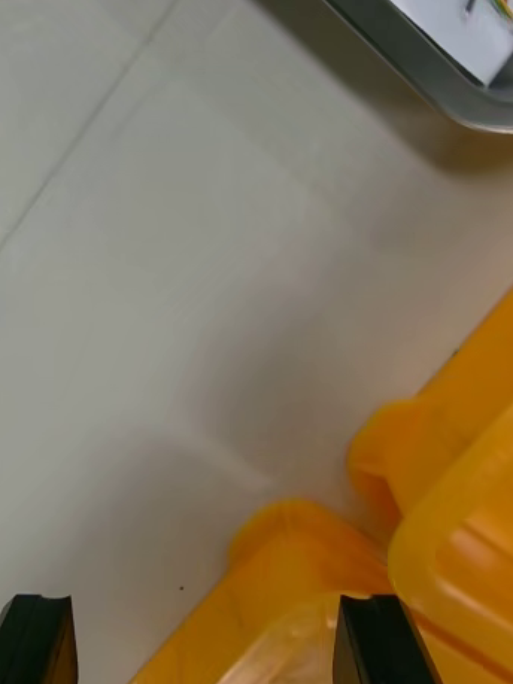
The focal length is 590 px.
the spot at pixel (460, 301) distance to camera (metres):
0.24
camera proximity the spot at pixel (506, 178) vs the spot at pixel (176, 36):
spot at pixel (176, 36)
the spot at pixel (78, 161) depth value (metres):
0.20
